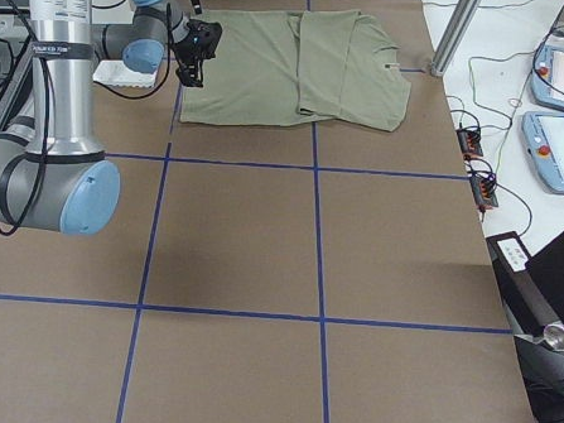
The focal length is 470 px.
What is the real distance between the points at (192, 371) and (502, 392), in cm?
61.7
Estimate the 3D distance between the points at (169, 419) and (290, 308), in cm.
33.0
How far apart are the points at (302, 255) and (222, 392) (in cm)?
34.6
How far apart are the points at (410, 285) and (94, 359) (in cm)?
70.6
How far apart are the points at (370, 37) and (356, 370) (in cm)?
106.1
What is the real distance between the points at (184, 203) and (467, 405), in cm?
73.7
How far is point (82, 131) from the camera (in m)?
0.686
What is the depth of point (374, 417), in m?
0.897
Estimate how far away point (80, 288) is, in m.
1.044
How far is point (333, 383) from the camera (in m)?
0.934
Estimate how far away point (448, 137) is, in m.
1.298
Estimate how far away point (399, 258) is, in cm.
108.9
